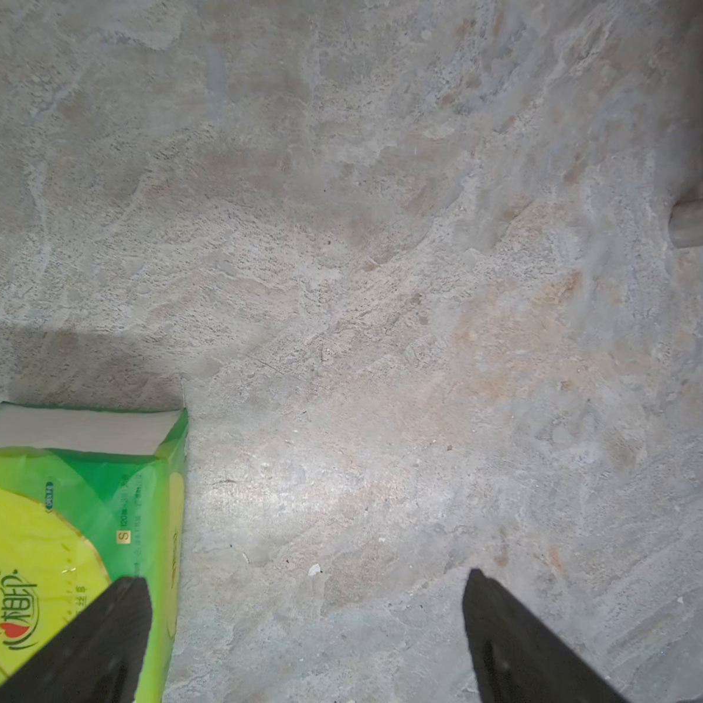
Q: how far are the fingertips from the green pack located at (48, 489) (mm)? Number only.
122

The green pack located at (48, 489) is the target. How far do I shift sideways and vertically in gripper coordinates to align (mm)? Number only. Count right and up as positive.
-104, -23

